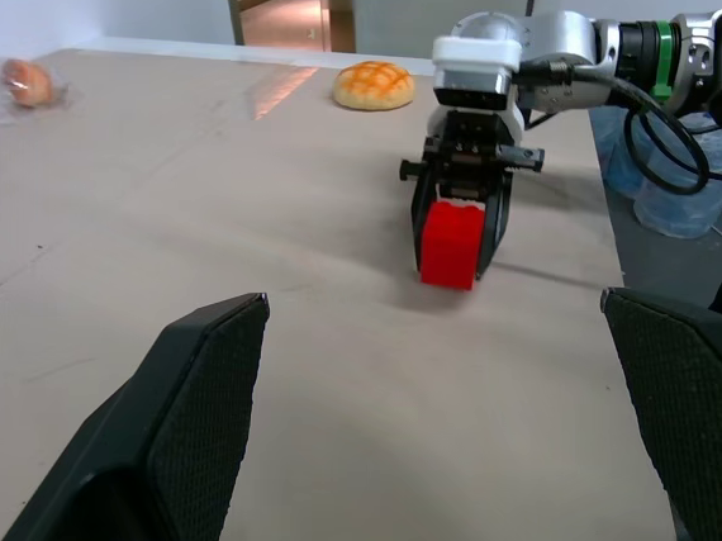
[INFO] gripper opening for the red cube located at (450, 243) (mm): 31
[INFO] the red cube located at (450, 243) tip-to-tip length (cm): 5
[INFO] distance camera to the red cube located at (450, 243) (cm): 27
